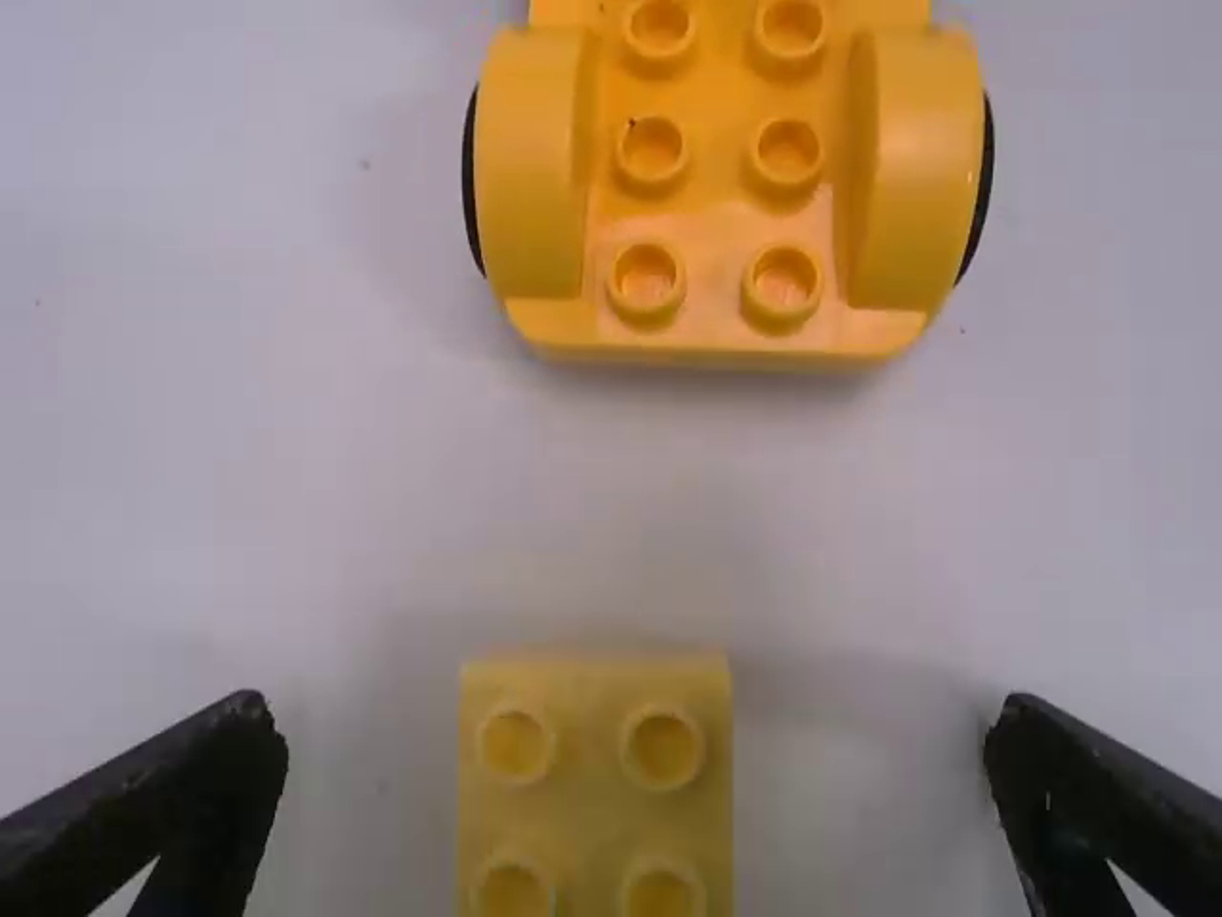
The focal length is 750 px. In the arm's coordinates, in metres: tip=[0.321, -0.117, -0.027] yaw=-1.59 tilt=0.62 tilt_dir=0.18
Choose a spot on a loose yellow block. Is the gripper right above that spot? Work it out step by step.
Loose yellow block: pixel (598, 803)
Going straight down, the gripper lands at: (631, 736)
Error right in the picture ≈ -0.002 m
Error up in the picture ≈ -0.005 m
Picture right, in the arm's axes = (cos(yaw), sin(yaw)) = (cos(-1.59), sin(-1.59)) = (-0.019, -1.000)
Picture up, in the arm's axes = (-sin(yaw), cos(yaw)) = (1.000, -0.019)
Move = error right · picture right + error up · picture up = -0.002 · (-0.019, -1.000) + (-0.005) · (1.000, -0.019) = (-0.005, 0.002) m
Target = tip + move = (0.321, -0.117) + (-0.005, 0.002) = (0.316, -0.115) m
Length of the move = √((-0.005)² + 0.002²) = 0.005 m
Lined up (within 0.02 m)? 0.005 < 0.02, so yes
